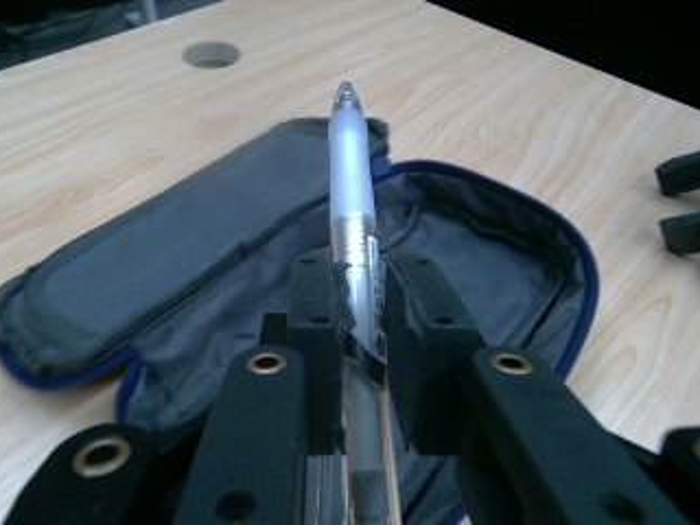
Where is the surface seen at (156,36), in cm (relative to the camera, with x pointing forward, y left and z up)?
(42.5, 17.9, 21.0)

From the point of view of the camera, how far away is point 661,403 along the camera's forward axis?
232mm

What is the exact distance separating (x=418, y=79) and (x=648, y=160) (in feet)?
0.611

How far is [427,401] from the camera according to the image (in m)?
0.079

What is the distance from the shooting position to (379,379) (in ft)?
0.308

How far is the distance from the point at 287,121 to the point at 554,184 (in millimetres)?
187

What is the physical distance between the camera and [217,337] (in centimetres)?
21.0

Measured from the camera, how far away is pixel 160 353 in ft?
0.616

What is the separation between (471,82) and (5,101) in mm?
375

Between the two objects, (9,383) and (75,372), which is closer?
(75,372)

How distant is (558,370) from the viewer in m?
0.183

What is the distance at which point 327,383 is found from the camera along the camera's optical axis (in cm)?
7.8

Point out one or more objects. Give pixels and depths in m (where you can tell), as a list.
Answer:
- open case [178,263]: 0.210 m
- pen [351,176]

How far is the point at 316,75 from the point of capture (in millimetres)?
401

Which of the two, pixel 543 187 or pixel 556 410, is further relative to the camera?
pixel 543 187

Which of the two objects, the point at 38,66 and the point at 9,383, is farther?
the point at 38,66

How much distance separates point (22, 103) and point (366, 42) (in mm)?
298

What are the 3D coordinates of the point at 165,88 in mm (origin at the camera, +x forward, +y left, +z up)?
(368, 148, 139)
